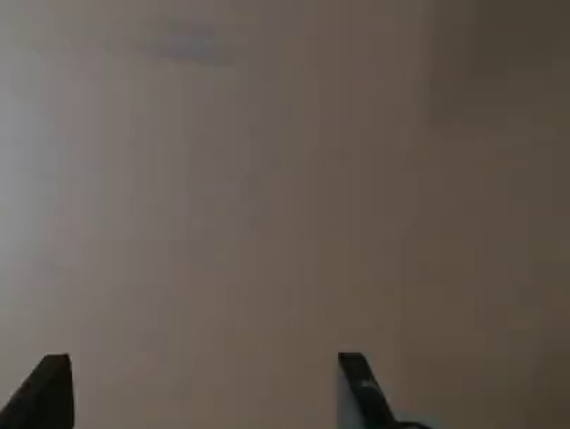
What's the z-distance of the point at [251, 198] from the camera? 281 mm
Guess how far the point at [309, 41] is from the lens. 242 mm
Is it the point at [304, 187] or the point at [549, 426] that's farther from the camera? The point at [549, 426]
